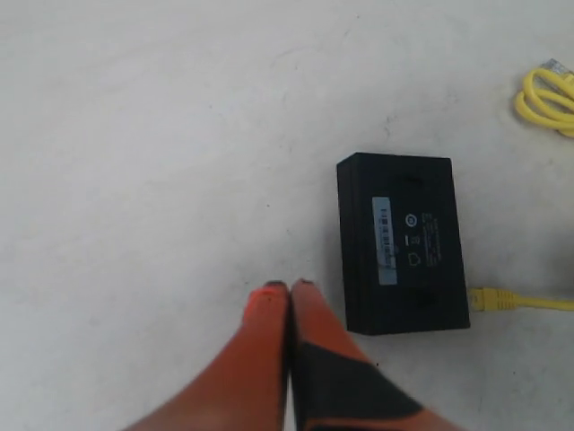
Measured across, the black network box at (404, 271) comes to 56 mm.
